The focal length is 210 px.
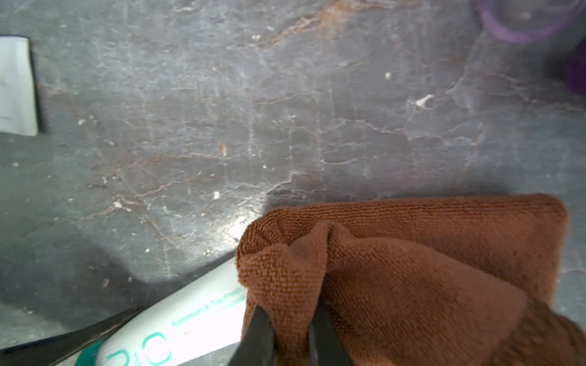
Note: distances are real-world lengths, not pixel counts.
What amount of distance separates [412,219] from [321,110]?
64 millimetres

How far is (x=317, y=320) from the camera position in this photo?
0.224ft

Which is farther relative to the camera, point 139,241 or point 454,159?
point 139,241

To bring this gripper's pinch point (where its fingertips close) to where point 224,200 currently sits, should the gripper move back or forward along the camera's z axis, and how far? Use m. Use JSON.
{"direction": "forward", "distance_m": 0.021}

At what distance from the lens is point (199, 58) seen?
4.12 inches

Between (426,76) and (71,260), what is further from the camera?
(71,260)

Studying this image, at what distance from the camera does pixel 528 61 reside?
89 millimetres

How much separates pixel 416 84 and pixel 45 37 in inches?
7.71

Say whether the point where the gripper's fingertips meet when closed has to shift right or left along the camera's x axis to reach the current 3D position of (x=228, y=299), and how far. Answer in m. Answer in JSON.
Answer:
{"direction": "left", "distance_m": 0.031}

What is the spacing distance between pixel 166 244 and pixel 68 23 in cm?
12.4

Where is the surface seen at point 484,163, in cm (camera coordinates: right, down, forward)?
(9.4, -0.7, 9.8)

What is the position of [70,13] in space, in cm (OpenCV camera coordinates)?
(-11.6, -8.2, 10.8)

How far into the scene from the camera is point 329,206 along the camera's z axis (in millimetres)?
106

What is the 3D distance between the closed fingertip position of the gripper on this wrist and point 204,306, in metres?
0.046

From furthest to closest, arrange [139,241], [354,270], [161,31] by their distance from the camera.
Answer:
1. [139,241]
2. [161,31]
3. [354,270]

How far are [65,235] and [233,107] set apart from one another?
0.140 metres

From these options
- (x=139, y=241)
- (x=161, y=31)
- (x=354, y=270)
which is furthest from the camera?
(x=139, y=241)

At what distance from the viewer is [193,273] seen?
0.128 meters

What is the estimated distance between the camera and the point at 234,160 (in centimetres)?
11.2

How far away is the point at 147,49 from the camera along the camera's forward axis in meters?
0.107

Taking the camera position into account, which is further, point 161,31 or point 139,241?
point 139,241

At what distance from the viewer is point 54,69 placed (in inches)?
4.52

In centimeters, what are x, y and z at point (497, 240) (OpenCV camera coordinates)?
(8.7, 2.4, 8.5)

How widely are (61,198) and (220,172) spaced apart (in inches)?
4.27

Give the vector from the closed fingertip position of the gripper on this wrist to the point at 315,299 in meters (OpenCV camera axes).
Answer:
(0.008, -0.014, -0.028)

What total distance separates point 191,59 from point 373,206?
115mm

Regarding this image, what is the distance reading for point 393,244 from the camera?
0.081 meters
